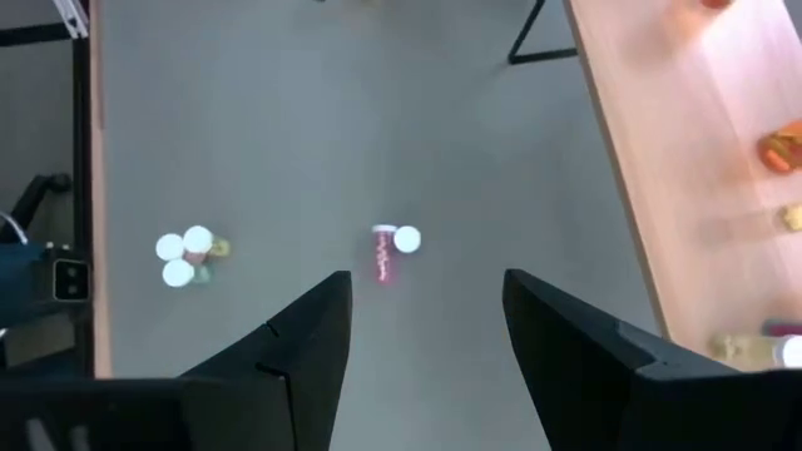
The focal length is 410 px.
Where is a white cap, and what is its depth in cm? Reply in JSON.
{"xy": [179, 271], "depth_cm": 39.3}
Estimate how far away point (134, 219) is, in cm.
46.3
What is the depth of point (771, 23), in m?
0.363
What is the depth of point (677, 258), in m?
0.317
